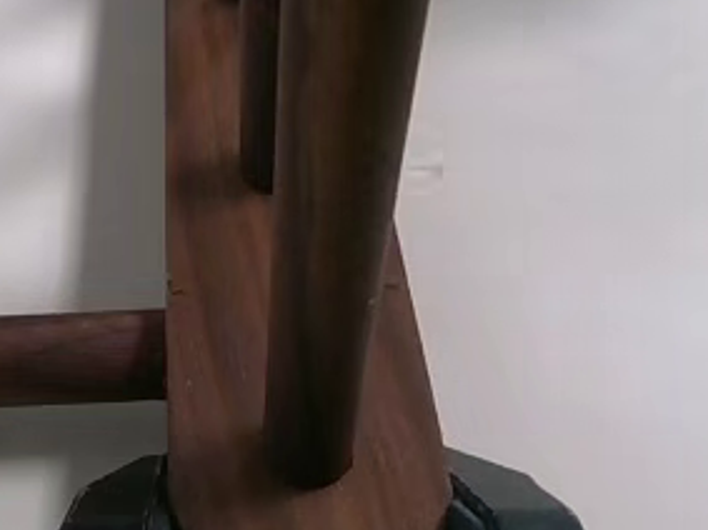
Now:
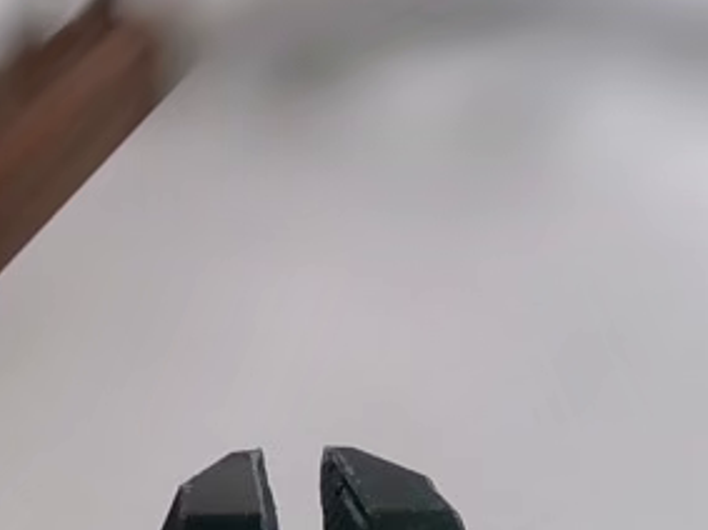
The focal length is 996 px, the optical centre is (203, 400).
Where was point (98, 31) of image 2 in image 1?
out of view
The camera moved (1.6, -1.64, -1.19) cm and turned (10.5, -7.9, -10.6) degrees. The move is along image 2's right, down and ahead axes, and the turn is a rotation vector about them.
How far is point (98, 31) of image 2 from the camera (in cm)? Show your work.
Match in image 1: out of view, so can't triangulate
Depth by eye ≈ 22.3 cm
